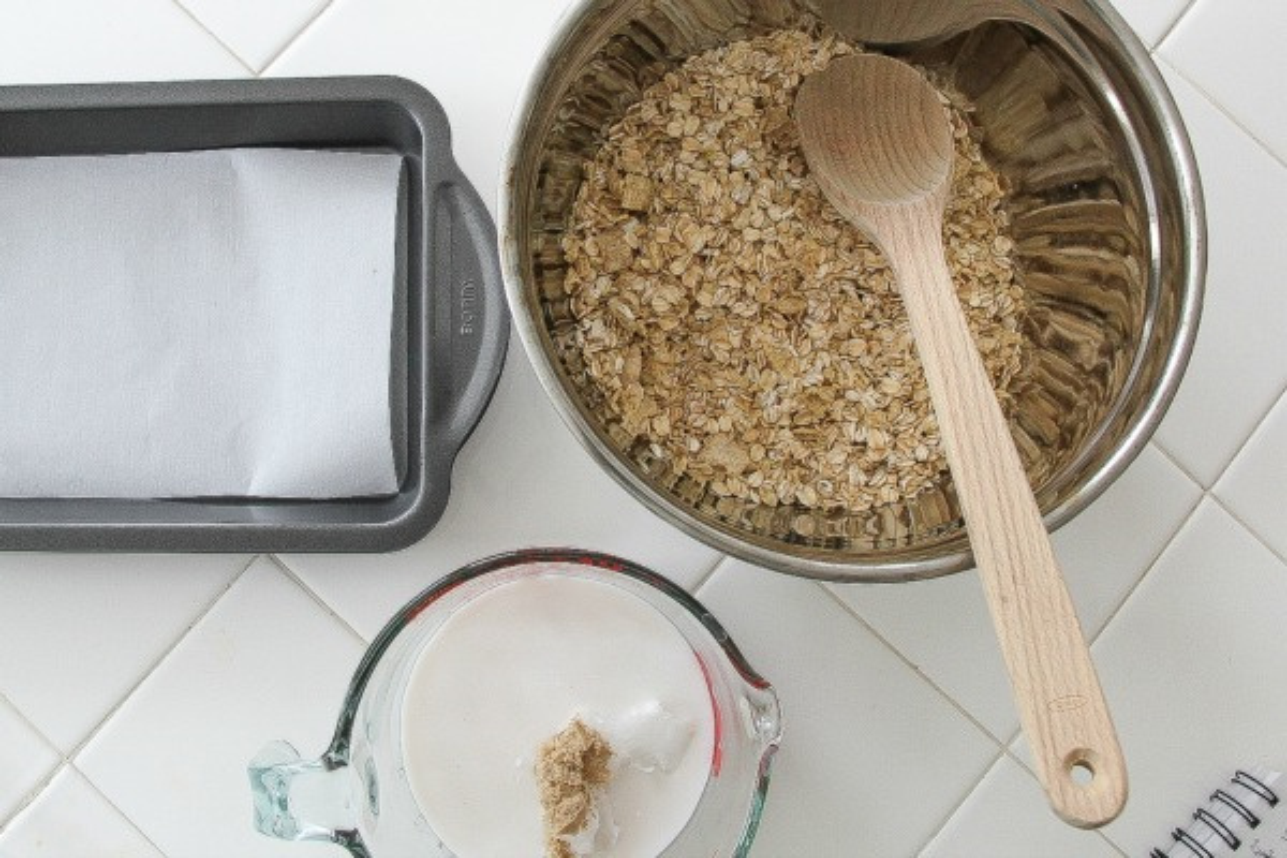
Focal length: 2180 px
> What's your best estimate of how long the wooden spoon @ (989, 479) is?
[A] 352 mm
[B] 245 mm
B
